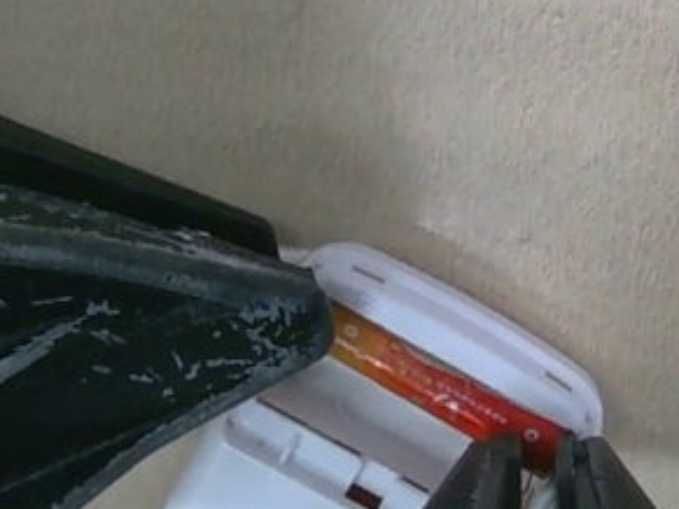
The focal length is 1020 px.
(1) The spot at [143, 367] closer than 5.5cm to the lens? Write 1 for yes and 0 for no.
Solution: 0
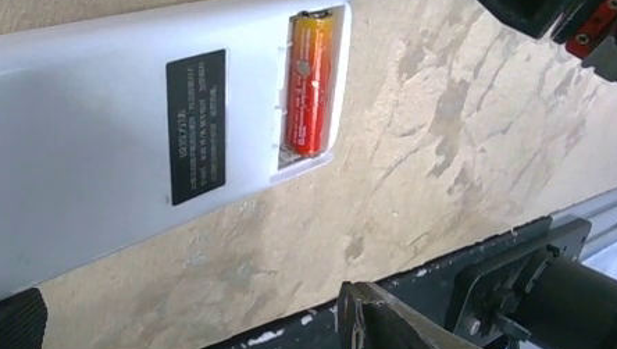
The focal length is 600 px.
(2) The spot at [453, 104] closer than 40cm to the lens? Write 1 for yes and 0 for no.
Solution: 1
